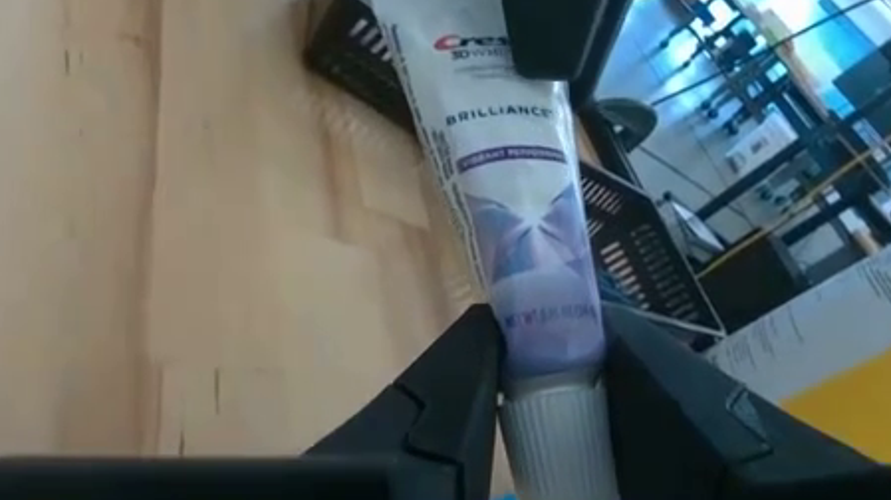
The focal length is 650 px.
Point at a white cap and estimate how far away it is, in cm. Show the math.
Position in the image: (554, 423)
Opposite edges: (511, 461), (612, 449)
Size in pixels = √((612 − 511)² + (461 − 449)²) = 102 px
True size ≈ 1.4 cm
Distance from the camera = focal length × true size / size in pixels = 650 × 1.4 / 102 = 8.9 cm
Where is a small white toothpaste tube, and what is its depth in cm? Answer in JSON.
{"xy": [493, 116], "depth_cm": 10.6}
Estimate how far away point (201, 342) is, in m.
0.195
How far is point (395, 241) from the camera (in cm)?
29.6
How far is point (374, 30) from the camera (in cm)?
31.0
